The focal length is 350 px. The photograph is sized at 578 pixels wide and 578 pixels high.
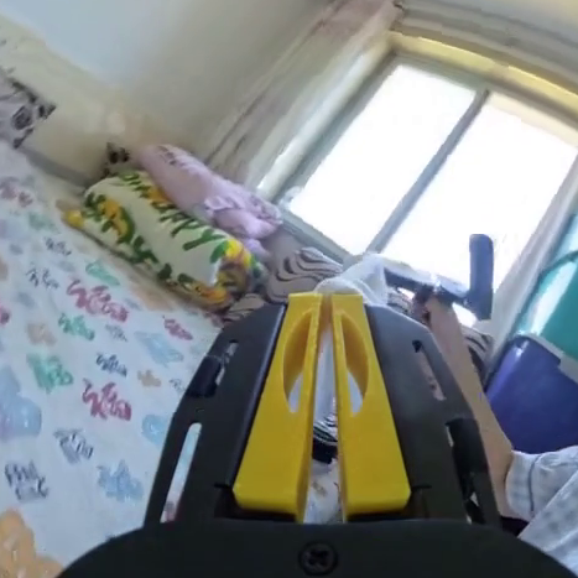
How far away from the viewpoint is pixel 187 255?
1.652 m

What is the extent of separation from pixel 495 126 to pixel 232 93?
6.314ft

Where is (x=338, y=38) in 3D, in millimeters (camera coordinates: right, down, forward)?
(310, -1788, 2087)

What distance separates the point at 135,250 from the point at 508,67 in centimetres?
249.4

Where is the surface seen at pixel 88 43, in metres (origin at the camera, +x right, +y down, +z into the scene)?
(-1.284, -1.481, 1.640)

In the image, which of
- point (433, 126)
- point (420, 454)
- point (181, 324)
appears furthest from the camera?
point (433, 126)

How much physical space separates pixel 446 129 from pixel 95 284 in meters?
2.138

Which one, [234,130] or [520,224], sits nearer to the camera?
[520,224]

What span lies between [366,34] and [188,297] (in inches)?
84.41

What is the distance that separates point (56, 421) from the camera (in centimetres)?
62.2

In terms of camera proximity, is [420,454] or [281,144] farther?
[281,144]

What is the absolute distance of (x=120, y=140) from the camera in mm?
2051

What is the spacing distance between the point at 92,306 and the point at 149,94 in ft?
5.582

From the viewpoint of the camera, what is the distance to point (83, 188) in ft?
6.365

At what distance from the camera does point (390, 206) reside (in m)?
2.031

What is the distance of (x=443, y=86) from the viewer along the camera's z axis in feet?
6.613

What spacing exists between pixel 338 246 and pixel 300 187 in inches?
20.44

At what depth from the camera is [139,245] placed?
1665mm

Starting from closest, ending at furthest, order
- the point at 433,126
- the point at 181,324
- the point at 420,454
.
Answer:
the point at 420,454 → the point at 181,324 → the point at 433,126

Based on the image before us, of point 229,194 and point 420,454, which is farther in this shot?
point 229,194

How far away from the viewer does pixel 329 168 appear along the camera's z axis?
2.288m

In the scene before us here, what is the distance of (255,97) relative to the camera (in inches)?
89.62

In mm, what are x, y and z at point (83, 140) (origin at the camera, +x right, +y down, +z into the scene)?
(-1322, -919, 1890)
